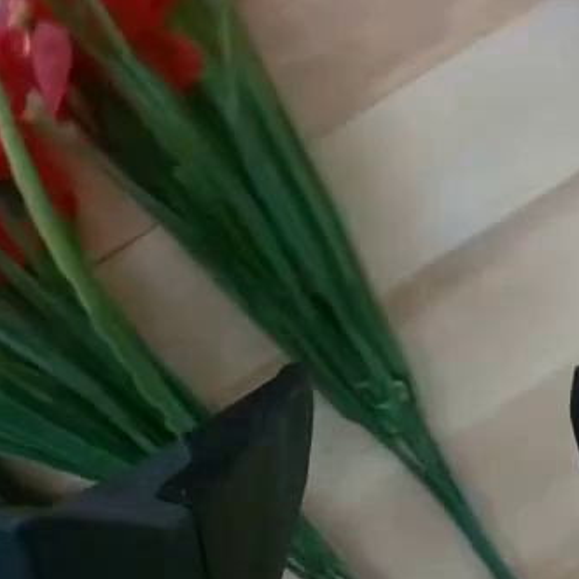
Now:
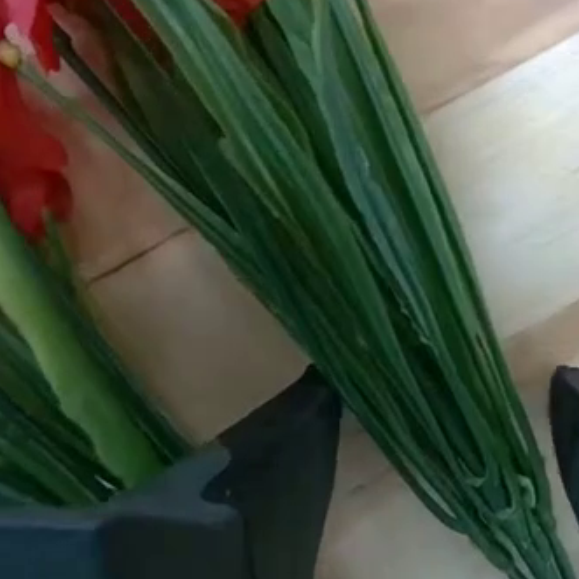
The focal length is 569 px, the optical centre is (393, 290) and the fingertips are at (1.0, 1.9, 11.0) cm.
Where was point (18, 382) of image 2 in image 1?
[54, 323]
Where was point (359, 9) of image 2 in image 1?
[264, 74]
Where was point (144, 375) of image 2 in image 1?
[139, 325]
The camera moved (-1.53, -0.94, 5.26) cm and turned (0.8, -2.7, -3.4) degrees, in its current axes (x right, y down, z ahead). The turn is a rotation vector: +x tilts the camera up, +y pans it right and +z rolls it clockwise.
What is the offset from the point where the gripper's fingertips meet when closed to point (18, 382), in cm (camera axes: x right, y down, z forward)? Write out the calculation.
Match in image 1: (54, 323)
Lens distortion: small
With the camera's turn undone = (54, 323) rotated by (-0.8, 2.7, 3.4) degrees = (88, 311)
Disparity in y = 311 - 382 = -71 px
Pixels from centre = 311 - 290 = 21 px
Depth = (focal length * move down - pixels from centre * move ahead) / disparity = (569 * (-0.94) - 21 * 5.26) / (-71) = (-534.86 - 110.46) / (-71) = -645.32 / (-71) = 9.1 cm
Right of the camera = (x - centre x) * depth / focal length = (18 - 393) * 9.1 / 569 = -6.0 cm
Down from the camera = (y - centre y) * depth / focal length = (382 - 290) * 9.1 / 569 = 1.5 cm
From the fingertips = (right, down, depth) - fingertips = (-6.0, 1.5, 9.1) - (1.0, 1.9, 11.0) = (-7.0, -0.4, -1.9) cm
Would the fingertips close on that exact spot? no
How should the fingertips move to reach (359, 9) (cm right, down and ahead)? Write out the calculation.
Match in image 1: (264, 74)
Lens distortion: small
With the camera's turn undone = (264, 74) rotated by (-0.8, 2.7, 3.4) degrees = (305, 79)
Disparity in y = 79 - 9 = 70 px
Pixels from centre = 79 - 290 = -211 px
Depth = (focal length * move down - pixels from centre * move ahead) / disparity = (569 * (-0.94) - (-211) * 5.26) / 70 = (-534.86 - (-1109.86)) / 70 = 575 / 70 = 8.2 cm
Right of the camera = (x - centre x) * depth / focal length = (359 - 393) * 8.2 / 569 = -0.5 cm
Down from the camera = (y - centre y) * depth / focal length = (9 - 290) * 8.2 / 569 = -4.0 cm
From the fingertips = (right, down, depth) - fingertips = (-0.5, -4.0, 8.2) - (1.0, 1.9, 11.0) = (-1.5, -5.9, -2.8) cm
Would the fingertips close on that exact spot? no
